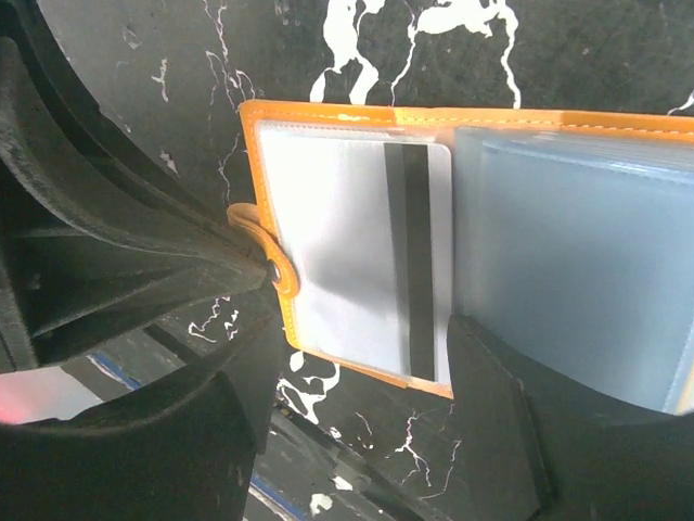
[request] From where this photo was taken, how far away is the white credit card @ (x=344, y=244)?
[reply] The depth is 15.8 centimeters.
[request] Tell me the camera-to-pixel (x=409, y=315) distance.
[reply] 15.8 centimeters from the camera.
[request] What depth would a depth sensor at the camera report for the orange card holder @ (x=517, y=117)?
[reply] It's 11.6 centimeters away.
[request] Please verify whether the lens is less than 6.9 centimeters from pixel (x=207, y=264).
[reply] Nope
